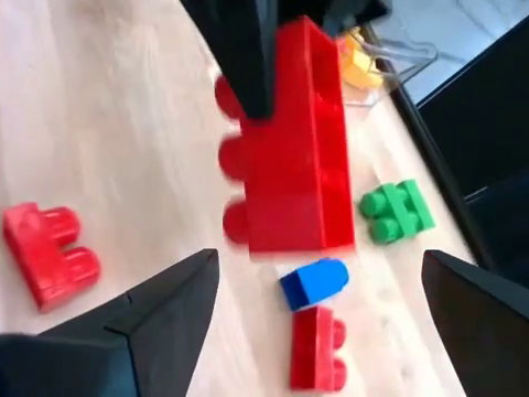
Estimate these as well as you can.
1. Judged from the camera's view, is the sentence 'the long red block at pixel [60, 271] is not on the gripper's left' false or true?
false
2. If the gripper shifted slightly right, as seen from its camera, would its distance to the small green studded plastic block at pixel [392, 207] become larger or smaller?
smaller
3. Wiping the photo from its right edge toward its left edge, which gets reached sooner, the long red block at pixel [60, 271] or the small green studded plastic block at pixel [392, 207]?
the small green studded plastic block
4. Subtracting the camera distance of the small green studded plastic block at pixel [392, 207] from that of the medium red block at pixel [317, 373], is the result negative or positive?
negative
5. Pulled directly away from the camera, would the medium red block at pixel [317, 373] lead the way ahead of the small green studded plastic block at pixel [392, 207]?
no
